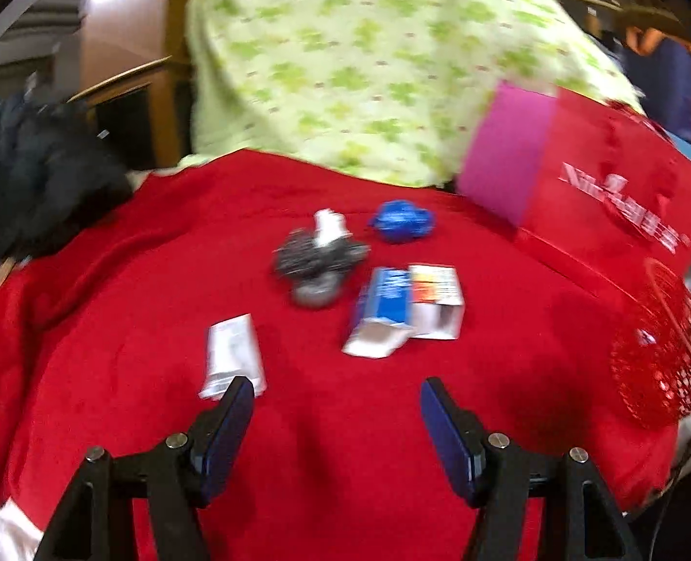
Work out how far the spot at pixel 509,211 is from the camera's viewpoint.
Around 58.5 centimeters.
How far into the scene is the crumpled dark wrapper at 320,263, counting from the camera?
34.1 centimeters, roughly.
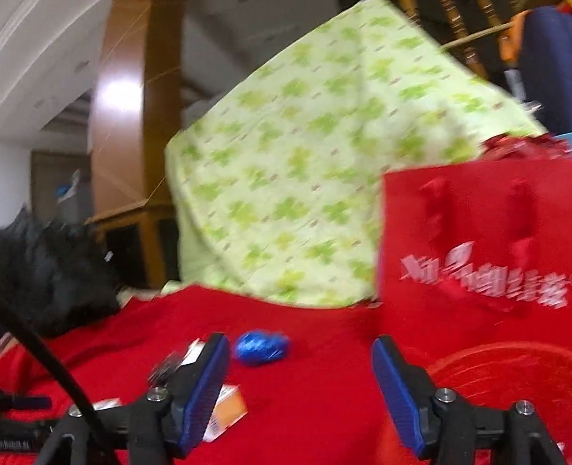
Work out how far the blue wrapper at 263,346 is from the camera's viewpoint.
Around 50.2 centimeters.
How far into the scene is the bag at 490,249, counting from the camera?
29.2 centimeters, roughly.
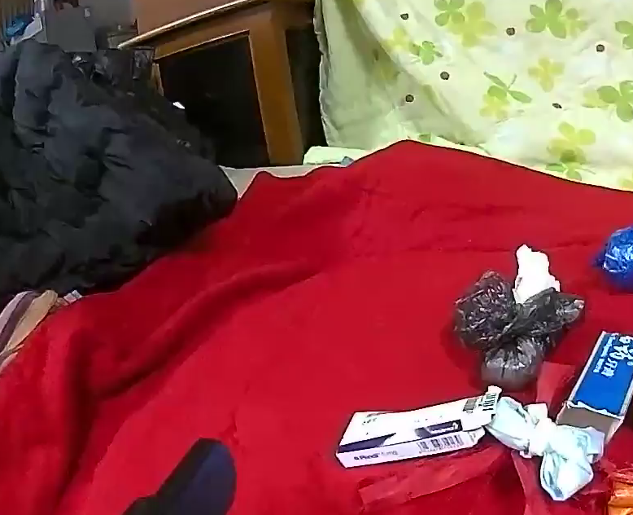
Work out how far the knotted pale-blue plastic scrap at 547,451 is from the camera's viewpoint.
Around 24.8 centimeters.
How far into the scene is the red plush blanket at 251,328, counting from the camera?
56.4 centimeters, roughly.
